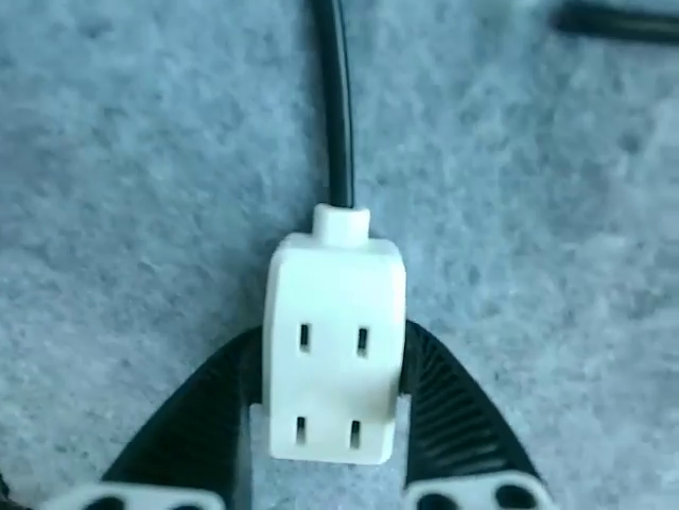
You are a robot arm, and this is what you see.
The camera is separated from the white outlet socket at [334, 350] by 10.1 centimetres.
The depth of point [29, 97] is 9.6 centimetres.
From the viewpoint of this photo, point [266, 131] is 9.7 centimetres away.
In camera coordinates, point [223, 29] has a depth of 9.1 centimetres.
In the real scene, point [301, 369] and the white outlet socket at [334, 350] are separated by 0.8 centimetres, point to point.
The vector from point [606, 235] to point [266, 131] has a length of 7.6 centimetres.
